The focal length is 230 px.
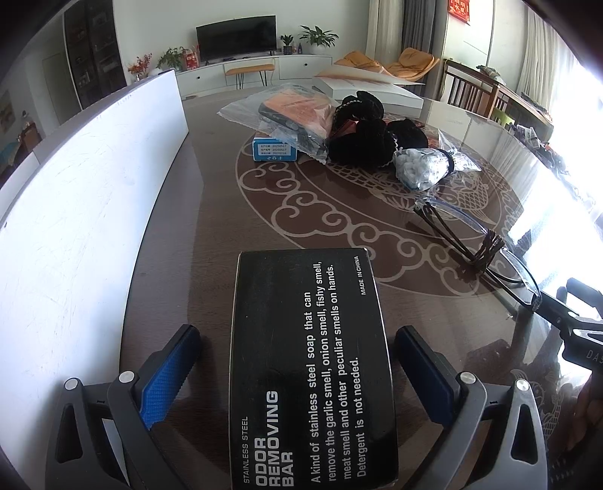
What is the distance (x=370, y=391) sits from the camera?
0.069 metres

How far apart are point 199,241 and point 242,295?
0.082 m

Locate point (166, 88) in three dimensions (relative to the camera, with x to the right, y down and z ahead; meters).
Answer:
(-0.146, -0.194, 0.176)

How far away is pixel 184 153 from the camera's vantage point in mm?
233

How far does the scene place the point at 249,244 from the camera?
5.96 inches

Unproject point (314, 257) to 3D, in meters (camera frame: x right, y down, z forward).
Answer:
(0.008, -0.002, 0.101)

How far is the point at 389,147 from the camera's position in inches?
6.76

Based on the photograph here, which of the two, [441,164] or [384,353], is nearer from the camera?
[384,353]

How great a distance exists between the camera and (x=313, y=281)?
95mm

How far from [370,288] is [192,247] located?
120 mm

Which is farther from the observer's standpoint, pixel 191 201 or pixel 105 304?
pixel 191 201

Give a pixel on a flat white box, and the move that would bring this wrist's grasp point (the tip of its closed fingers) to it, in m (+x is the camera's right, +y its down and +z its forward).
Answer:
[373, 89], offset (0.149, -0.365, 0.206)

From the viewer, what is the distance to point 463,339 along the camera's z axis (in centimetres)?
11.0

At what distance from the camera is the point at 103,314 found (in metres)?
0.097

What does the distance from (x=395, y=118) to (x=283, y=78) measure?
2.565 meters

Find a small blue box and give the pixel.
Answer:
(274, 149)

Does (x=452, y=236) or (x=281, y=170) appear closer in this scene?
(x=452, y=236)

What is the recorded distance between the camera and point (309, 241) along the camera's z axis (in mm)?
152

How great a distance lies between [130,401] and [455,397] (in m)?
0.104

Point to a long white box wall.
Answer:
[87, 211]
